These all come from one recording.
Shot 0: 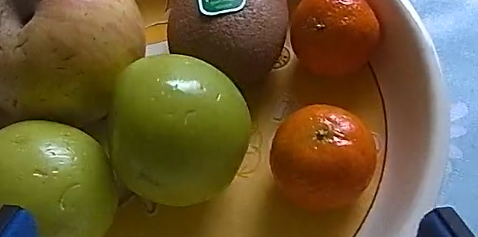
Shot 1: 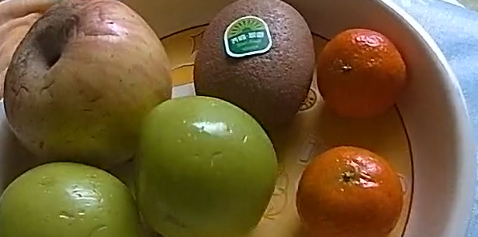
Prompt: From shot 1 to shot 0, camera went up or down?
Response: down

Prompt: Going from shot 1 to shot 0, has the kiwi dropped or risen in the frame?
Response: risen

